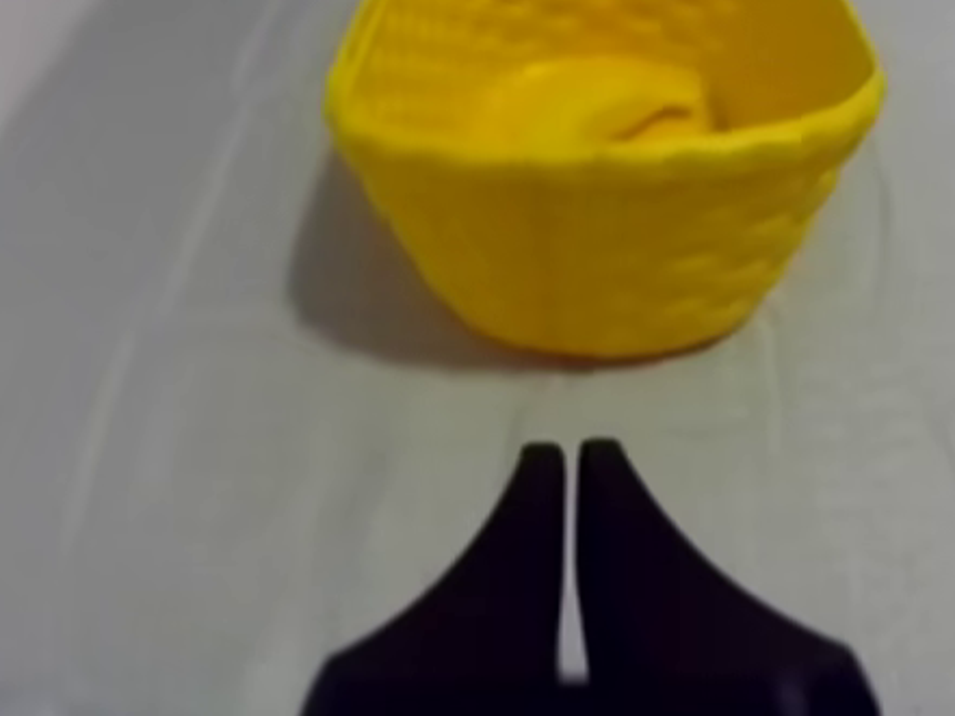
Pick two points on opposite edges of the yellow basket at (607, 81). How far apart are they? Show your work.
Real span ≈ 18.0 cm
Edges: (334, 129), (867, 129)
Span in the image = 867 − 334 = 533 px
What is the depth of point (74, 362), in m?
0.366
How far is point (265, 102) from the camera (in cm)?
49.4
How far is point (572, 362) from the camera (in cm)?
34.1
